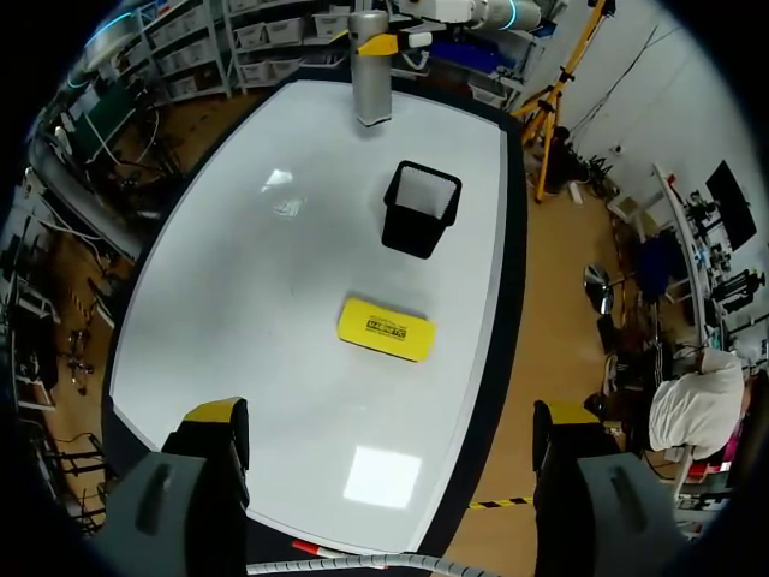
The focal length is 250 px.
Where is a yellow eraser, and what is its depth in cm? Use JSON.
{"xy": [401, 335], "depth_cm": 28.7}
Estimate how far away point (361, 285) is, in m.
0.33
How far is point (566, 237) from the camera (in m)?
1.42
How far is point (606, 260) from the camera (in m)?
1.43
